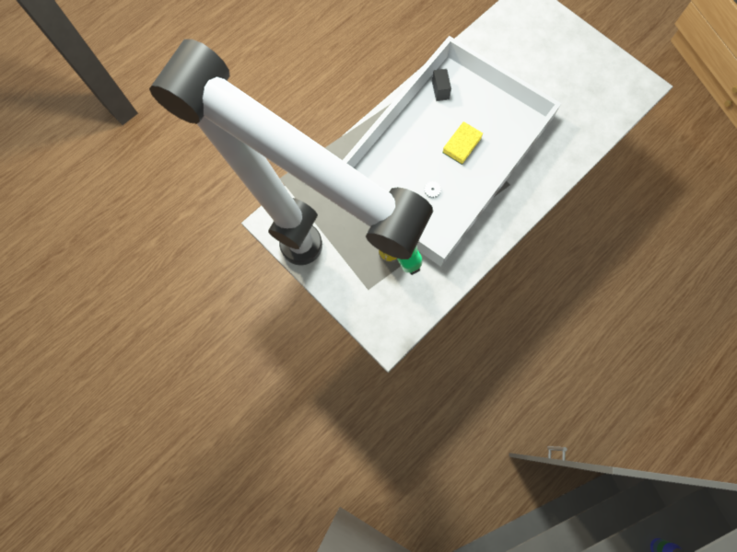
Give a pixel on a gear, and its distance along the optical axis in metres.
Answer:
[432,187], 1.570 metres

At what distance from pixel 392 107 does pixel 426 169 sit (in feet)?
0.68

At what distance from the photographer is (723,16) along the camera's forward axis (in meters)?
2.12

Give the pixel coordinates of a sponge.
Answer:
[462,143]

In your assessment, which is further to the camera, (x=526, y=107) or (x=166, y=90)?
(x=526, y=107)

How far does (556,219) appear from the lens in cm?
226.4

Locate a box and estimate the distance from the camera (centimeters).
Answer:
(441, 85), 161.7 centimeters

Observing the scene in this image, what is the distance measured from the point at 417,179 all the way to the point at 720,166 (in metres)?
1.57

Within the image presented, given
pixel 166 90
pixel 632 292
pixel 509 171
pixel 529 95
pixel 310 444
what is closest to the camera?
pixel 166 90

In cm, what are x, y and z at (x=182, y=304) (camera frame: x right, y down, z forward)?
(-75.4, 11.8, 217.9)

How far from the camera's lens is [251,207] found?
229.7 cm

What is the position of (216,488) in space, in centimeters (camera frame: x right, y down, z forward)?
(-56.3, 78.3, 198.0)

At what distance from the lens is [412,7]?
2.58 m

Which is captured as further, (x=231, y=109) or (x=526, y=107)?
(x=526, y=107)

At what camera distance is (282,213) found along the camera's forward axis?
4.145ft

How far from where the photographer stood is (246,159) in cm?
106.2

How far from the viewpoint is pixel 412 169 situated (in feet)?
5.25

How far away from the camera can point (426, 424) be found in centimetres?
203.4

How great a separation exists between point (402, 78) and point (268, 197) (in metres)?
1.52

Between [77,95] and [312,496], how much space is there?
2.06m
